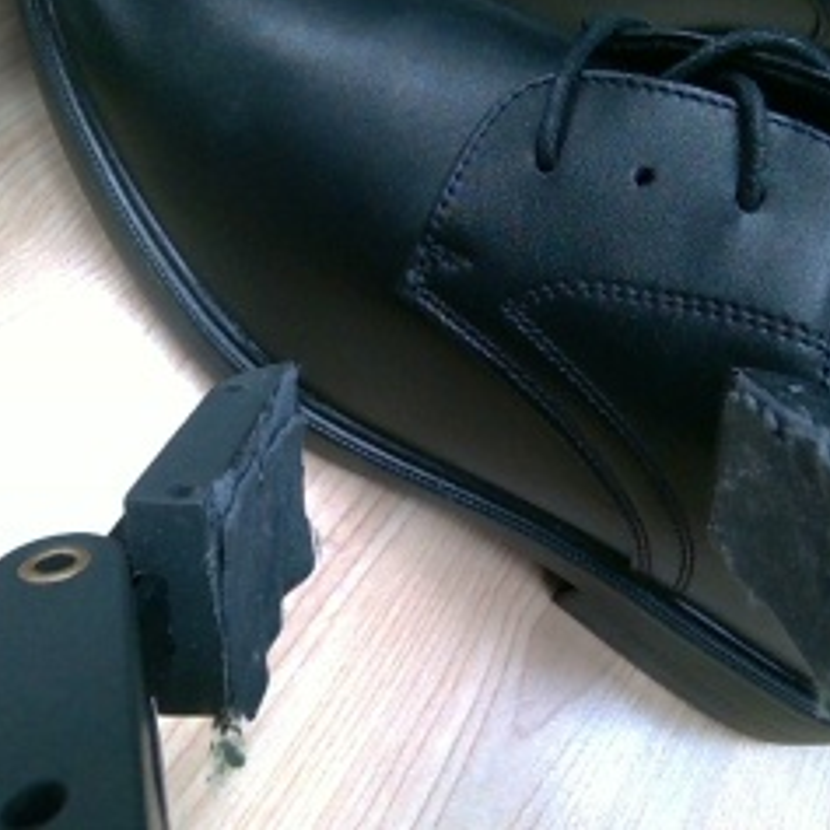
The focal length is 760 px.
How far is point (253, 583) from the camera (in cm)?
8.3
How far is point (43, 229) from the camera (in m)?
0.18
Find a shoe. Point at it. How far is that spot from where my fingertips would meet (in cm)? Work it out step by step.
Where the fingertips would meet: at (499, 460), depth ≈ 11.4 cm
Shoe: at (590, 253), depth ≈ 12.9 cm
Forward = object depth - fingertip depth = 12.9 - 11.4 = 1.5 cm
Right of the fingertips ≈ 1.7 cm
Down from the fingertips ≈ -3.4 cm
Total distance = sqrt(forward^2 + right^2 + down^2) = sqrt(1.5^2 + 1.7^2 + (-3.4)^2) = 4.1 cm
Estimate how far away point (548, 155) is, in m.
0.13
